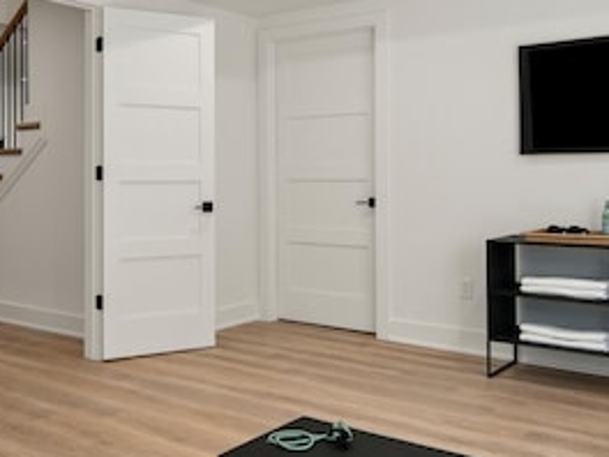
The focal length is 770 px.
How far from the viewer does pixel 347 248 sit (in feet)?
18.0

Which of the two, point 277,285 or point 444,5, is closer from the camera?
point 444,5

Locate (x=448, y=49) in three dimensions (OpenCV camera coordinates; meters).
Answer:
(0.88, -1.10, 4.92)

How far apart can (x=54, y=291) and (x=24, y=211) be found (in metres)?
0.69

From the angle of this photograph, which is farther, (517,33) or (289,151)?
(289,151)

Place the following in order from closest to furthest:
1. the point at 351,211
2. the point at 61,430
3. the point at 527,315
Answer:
the point at 61,430
the point at 527,315
the point at 351,211

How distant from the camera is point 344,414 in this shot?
3534 millimetres

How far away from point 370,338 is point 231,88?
2027mm

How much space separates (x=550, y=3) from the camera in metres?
4.55

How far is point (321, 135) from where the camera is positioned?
18.3 feet

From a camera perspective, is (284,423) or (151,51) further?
(151,51)

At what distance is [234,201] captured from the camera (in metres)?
5.61

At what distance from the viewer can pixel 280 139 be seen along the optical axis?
5753 mm

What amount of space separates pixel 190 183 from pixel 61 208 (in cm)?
115

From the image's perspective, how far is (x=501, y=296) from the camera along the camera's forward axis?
170 inches

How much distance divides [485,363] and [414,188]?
1205mm

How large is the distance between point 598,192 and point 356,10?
6.56 ft

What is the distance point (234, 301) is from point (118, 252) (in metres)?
1.28

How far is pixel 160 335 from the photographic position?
4.71 m

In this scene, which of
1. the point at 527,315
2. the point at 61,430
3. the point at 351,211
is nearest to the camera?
the point at 61,430

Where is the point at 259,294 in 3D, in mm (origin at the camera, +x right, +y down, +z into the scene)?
(-354, 506, 5845)

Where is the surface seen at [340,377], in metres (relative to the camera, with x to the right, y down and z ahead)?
(0.19, 0.82, 4.21)

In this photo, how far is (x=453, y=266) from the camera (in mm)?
4919
